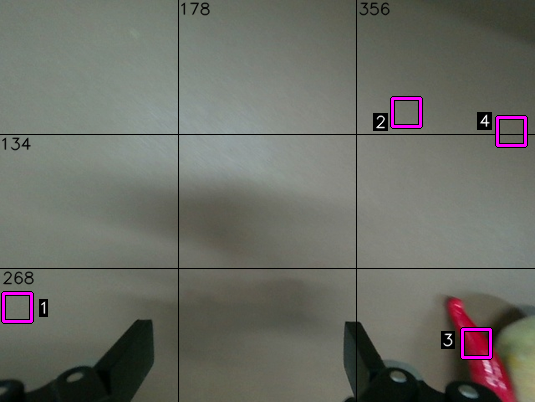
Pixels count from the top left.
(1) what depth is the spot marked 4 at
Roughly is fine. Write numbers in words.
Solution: Two hundred thirty-six millimetres
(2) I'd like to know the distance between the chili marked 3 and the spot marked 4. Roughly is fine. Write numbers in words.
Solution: One hundred fifty-three millimetres
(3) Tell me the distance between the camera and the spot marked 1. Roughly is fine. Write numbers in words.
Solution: Two hundred one millimetres
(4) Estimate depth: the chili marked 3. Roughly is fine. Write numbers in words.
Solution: Two hundred seventeen millimetres
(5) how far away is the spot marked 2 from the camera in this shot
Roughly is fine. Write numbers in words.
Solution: Two hundred twenty-four millimetres
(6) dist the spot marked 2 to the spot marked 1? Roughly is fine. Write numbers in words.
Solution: Two hundred eighty-four millimetres
